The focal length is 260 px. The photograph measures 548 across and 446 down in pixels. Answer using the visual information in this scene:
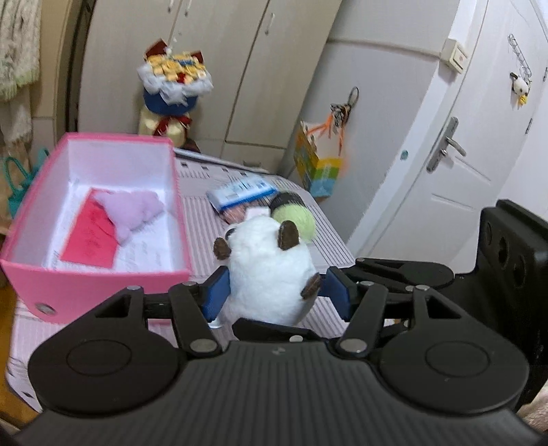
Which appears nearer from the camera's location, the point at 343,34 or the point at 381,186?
the point at 381,186

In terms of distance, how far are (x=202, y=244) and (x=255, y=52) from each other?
0.928m

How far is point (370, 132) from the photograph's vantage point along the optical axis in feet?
2.774

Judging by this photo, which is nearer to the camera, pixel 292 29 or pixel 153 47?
pixel 153 47

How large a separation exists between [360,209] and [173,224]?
0.709 m

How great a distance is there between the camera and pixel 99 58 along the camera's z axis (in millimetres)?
682

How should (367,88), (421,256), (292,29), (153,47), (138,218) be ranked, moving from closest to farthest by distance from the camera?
1. (138,218)
2. (153,47)
3. (367,88)
4. (292,29)
5. (421,256)

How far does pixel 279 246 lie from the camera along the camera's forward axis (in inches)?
5.84

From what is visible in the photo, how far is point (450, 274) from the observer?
153 millimetres

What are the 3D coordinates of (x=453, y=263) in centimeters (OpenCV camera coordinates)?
(116.0, 34.2, 135.6)

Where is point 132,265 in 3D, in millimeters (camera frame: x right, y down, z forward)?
(-203, 76, 314)

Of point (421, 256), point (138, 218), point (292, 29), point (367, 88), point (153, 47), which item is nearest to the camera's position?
point (138, 218)

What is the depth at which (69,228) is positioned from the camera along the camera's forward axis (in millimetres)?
306

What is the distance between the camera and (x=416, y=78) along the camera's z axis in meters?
0.650

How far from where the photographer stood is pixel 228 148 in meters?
1.220

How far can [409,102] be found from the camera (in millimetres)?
685

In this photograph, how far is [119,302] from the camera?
0.264 feet

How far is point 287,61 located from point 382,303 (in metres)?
1.204

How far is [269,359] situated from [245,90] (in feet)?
3.850

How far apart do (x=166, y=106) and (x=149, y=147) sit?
0.428 meters

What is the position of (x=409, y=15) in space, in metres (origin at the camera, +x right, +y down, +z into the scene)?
(0.481, -0.708, 0.623)

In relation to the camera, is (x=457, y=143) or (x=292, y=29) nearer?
(x=457, y=143)

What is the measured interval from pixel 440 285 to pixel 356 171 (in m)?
0.805
